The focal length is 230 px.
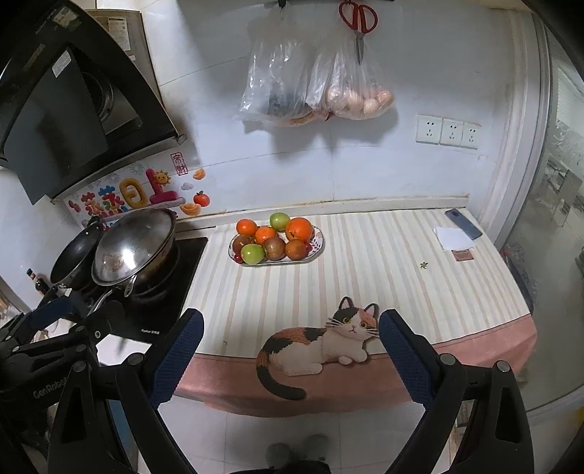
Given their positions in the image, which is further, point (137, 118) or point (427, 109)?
point (427, 109)

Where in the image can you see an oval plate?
(318, 245)

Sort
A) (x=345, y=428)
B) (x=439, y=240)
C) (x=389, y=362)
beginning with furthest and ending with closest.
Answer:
(x=345, y=428), (x=439, y=240), (x=389, y=362)

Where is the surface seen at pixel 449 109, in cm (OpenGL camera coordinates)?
(47.1, 39.1, -47.4)

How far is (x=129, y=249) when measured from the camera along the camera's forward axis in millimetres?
483

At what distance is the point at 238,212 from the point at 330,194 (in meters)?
0.318

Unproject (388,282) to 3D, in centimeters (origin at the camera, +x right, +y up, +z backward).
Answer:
(24.4, -11.2, -52.8)

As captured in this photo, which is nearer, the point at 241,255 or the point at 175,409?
the point at 241,255

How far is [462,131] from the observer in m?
0.513

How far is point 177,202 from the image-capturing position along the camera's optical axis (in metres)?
0.744

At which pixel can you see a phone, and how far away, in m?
[463,223], 0.633 m

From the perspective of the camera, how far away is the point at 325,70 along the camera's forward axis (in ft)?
1.274

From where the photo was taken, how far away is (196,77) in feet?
1.474

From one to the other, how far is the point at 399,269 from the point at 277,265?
0.332 meters

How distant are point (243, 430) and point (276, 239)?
1.031m

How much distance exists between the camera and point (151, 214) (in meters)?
0.597

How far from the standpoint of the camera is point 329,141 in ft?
1.960

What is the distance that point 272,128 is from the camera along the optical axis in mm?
574

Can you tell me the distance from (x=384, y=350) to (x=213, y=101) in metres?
0.738
